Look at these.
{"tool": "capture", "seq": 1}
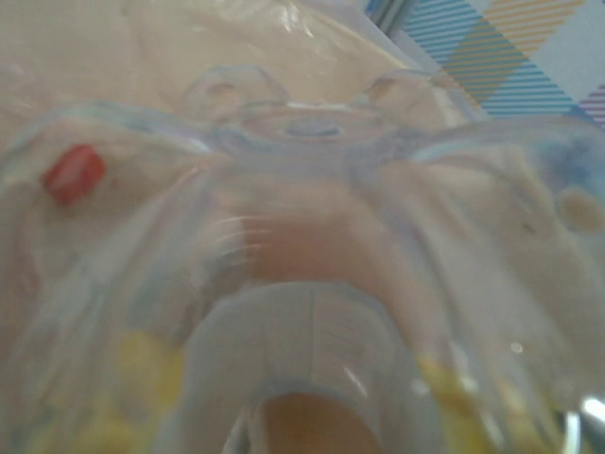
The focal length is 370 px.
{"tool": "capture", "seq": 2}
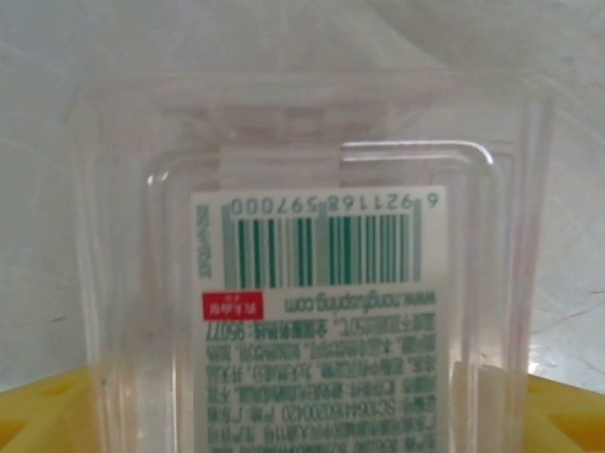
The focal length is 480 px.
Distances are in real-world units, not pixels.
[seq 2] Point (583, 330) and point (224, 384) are 3.8 in apart.
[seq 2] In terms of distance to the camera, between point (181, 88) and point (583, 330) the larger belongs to point (583, 330).
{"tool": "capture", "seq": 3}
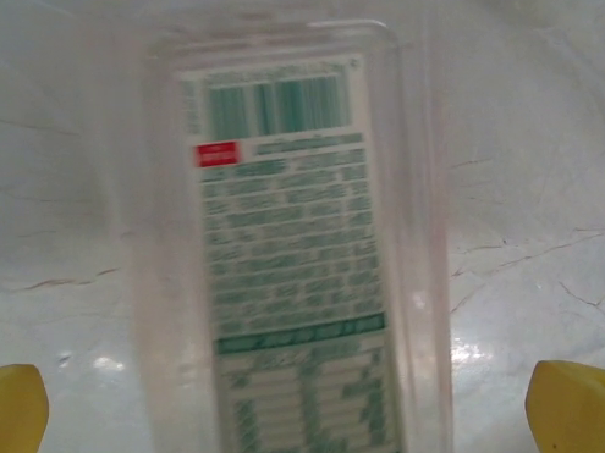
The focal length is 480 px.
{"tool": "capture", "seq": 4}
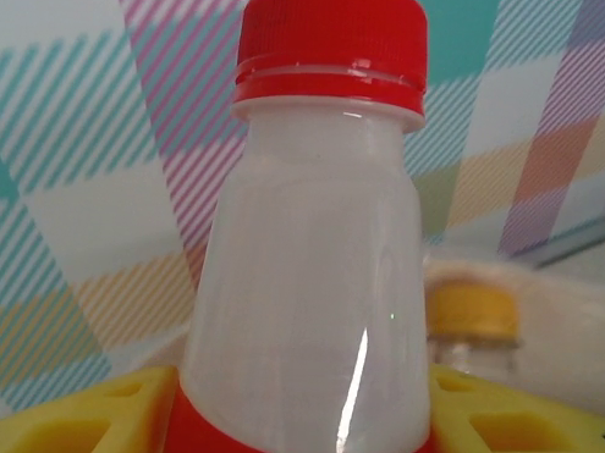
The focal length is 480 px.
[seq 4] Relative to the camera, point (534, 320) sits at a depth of 7.3 in.
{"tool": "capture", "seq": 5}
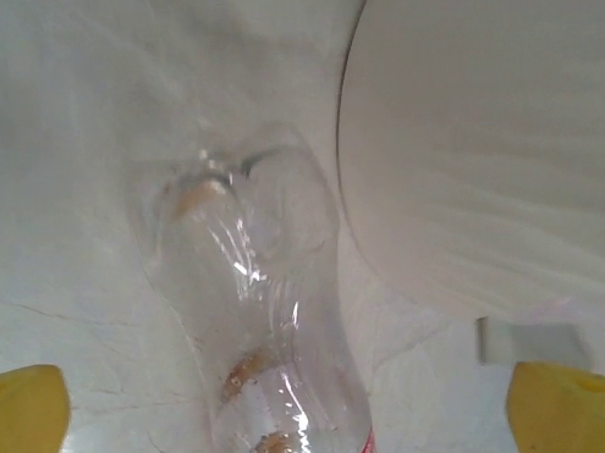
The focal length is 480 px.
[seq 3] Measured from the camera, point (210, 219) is 2.8 in away.
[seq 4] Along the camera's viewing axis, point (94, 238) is 12.9 in out.
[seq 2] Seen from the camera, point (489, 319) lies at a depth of 4.7 in.
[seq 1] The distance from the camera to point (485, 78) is 21.3 in.
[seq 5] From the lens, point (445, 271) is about 7.3 in away.
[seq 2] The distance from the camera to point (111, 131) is 3.9 in.
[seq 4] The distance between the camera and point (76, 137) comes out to 10.9 in.
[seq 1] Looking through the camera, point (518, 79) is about 20.1 in away.
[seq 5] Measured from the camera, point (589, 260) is 5.6 in away.
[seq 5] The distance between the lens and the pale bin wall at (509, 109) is 5.8 in.
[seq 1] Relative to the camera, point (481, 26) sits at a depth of 20.2 in.
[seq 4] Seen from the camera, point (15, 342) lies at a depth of 14.0 in.
